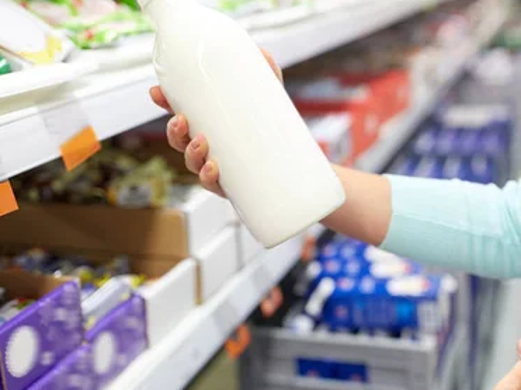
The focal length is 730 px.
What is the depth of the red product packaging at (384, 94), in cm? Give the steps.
Opposite edges: (340, 79), (410, 79)
Physical size ≈ 23.8 cm
Size in the image = 410 − 340 = 70 px
Distance = focal length × physical size / size in the image = 730 × 23.8 / 70 = 248.2 cm
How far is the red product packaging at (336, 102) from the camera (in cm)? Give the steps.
Opposite edges: (294, 85), (369, 147)
Physical size ≈ 27.4 cm
Size in the image = √((369 − 294)² + (147 − 85)²) = 97 px
Distance = focal length × physical size / size in the image = 730 × 27.4 / 97 = 206.2 cm
